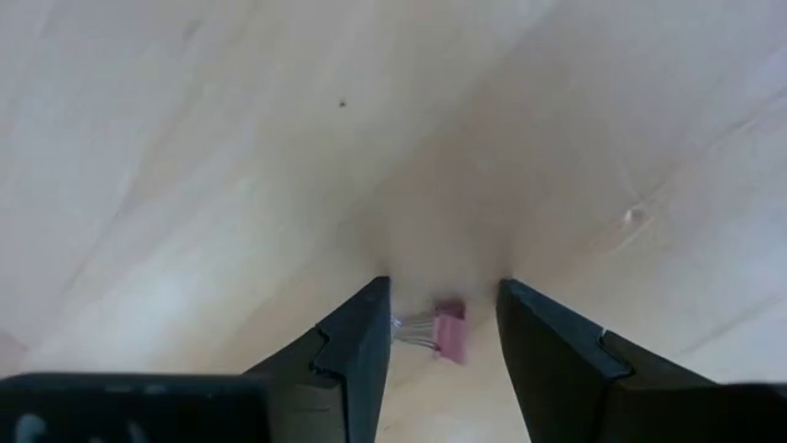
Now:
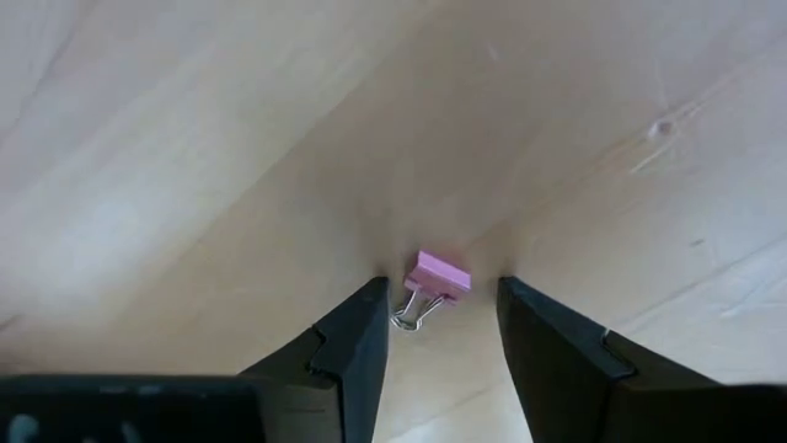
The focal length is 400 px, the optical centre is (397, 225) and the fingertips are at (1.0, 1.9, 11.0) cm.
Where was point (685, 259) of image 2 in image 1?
[679, 324]
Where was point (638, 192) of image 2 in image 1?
[625, 268]
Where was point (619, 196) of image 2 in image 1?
[608, 273]
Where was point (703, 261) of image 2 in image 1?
[699, 325]
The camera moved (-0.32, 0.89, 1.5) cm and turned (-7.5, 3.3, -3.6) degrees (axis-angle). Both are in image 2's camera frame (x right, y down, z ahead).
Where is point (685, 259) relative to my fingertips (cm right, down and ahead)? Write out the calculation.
Same point in image 1: (679, 324)
Lens distortion: small
Corrected for the turn = (679, 324) rotated by (7.5, -3.3, 3.6) degrees = (635, 283)
Shift in x = 635 − 685 = -50 px
Pixels from centre = 635 − 397 = 238 px
Depth = (focal length × move right − pixels from centre × move ahead) ÷ shift = (400 × (-0.32) − 238 × 1.5) ÷ (-50) = (-128 − 357) ÷ (-50) = -485 ÷ (-50) = 9.7 cm
Right of the camera = (x − centre x) × depth ÷ focal length = (685 − 397) × 9.7 ÷ 400 = 7.0 cm
Down from the camera = (y − centre y) × depth ÷ focal length = (259 − 225) × 9.7 ÷ 400 = 0.8 cm
From the fingertips = (right, down, depth) − fingertips = (7.0, 0.8, 9.7) − (1.0, 1.9, 11.0) = (6.0, -1.1, -1.3) cm
Would closing now pinch that exact spot? no
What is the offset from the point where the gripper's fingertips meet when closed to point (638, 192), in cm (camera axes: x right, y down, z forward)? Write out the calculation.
Same point in image 1: (625, 268)
Lens distortion: small
Corrected for the turn = (625, 268) rotated by (7.5, -3.3, 3.6) degrees = (592, 228)
Shift in x = 592 − 638 = -46 px
Pixels from centre = 592 − 397 = 195 px
Depth = (focal length × move right − pixels from centre × move ahead) ÷ shift = (400 × (-0.32) − 195 × 1.5) ÷ (-46) = (-128 − 292.5) ÷ (-46) = -420.5 ÷ (-46) = 9.1 cm
Right of the camera = (x − centre x) × depth ÷ focal length = (638 − 397) × 9.1 ÷ 400 = 5.5 cm
Down from the camera = (y − centre y) × depth ÷ focal length = (192 − 225) × 9.1 ÷ 400 = -0.8 cm
From the fingertips = (right, down, depth) − fingertips = (5.5, -0.8, 9.1) − (1.0, 1.9, 11.0) = (4.5, -2.7, -1.9) cm
Would closing now pinch that exact spot? no
